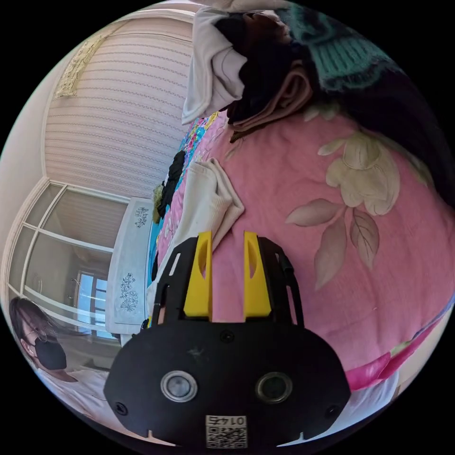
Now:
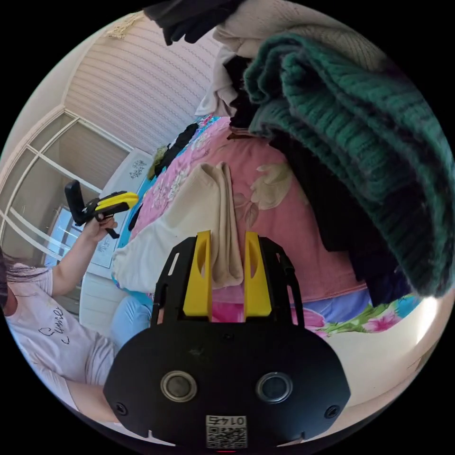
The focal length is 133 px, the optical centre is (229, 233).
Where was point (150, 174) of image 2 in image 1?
[156, 217]
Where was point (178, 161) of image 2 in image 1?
[180, 193]
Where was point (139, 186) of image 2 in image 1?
[149, 233]
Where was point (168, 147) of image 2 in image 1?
[164, 185]
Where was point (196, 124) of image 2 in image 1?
[182, 152]
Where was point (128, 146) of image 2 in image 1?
[124, 197]
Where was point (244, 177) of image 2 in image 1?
[303, 172]
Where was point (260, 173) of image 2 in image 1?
[329, 157]
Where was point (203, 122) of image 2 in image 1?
[188, 146]
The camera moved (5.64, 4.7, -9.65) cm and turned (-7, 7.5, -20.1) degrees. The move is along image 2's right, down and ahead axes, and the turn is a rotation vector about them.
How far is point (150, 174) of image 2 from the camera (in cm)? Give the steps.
Same point in image 1: (156, 217)
Lens distortion: too large to triangulate
Depth by eye ≈ 114.5 cm
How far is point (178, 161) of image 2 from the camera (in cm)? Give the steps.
Same point in image 1: (180, 193)
Lens distortion: too large to triangulate
Depth by eye ≈ 57.3 cm
